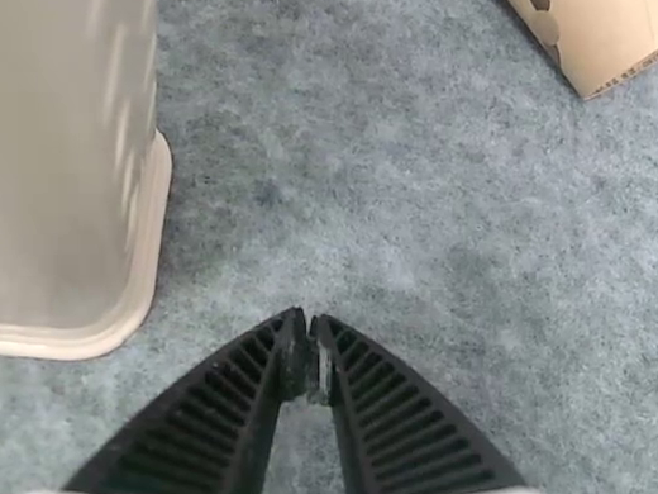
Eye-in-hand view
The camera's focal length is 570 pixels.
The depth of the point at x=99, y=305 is 14.1 cm.
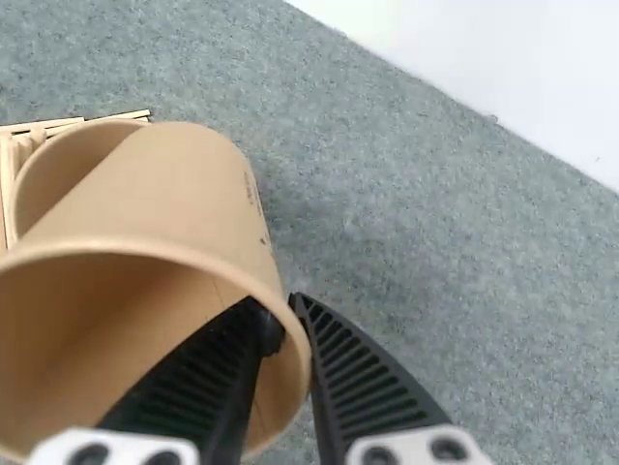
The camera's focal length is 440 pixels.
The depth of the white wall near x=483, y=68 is 47.2 cm.
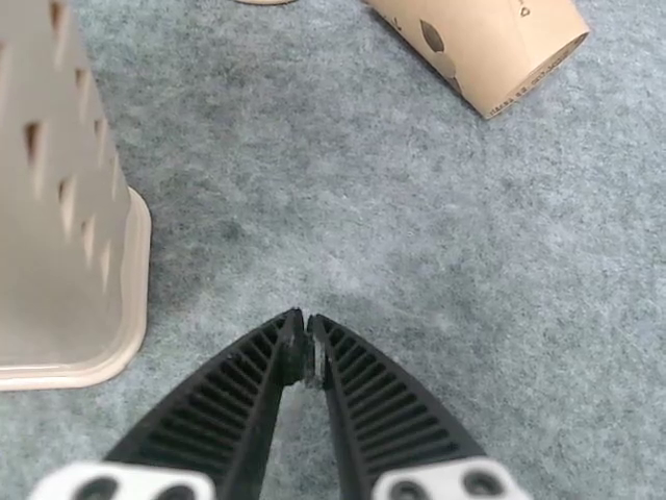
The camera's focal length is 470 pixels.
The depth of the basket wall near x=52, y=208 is 8.8 cm.
